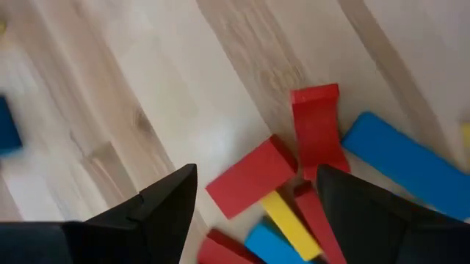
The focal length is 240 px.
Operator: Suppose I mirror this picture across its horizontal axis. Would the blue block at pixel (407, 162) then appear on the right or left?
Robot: right
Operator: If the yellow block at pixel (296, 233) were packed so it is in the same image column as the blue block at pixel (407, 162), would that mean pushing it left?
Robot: no
